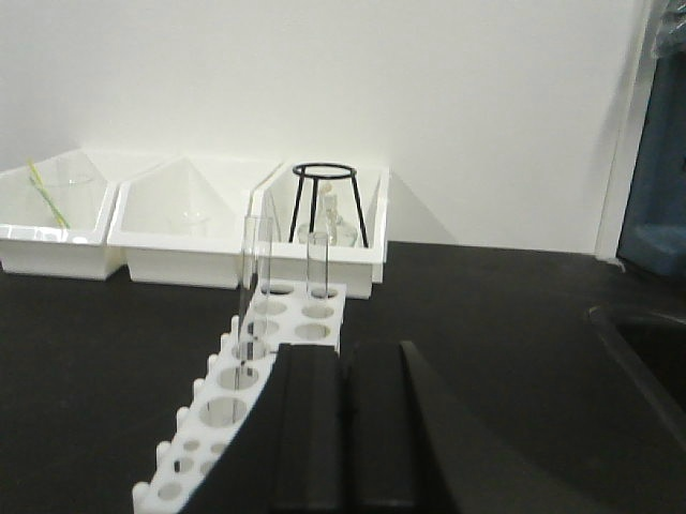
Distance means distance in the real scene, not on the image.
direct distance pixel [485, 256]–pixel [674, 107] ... 0.304 meters
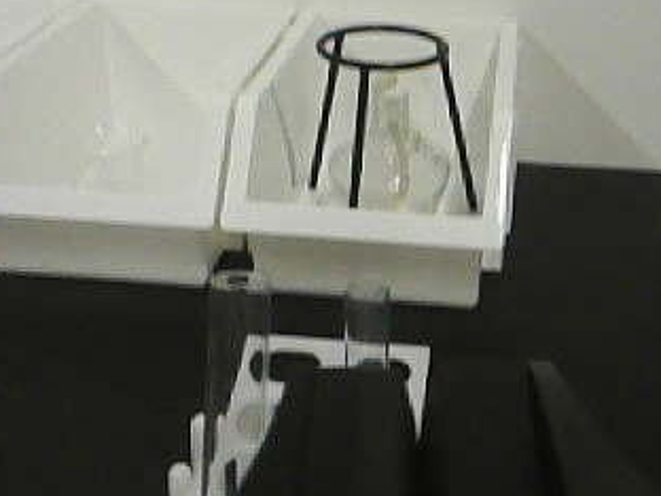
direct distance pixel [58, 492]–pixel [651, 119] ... 0.483 meters
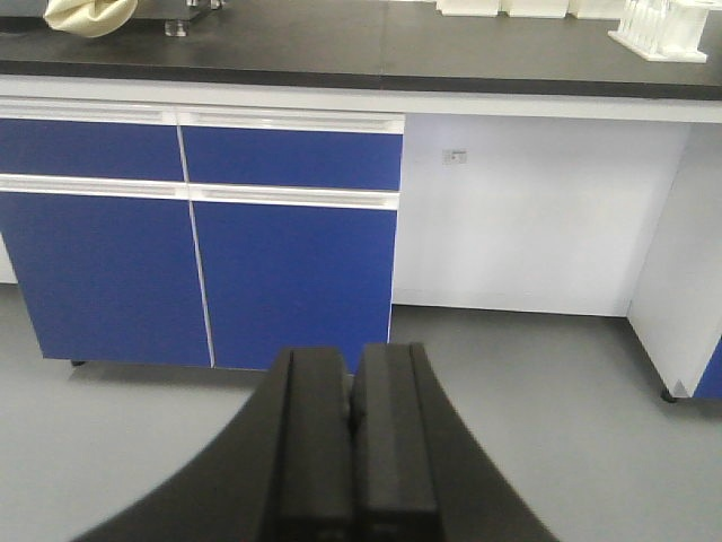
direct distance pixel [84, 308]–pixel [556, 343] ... 1.137 meters
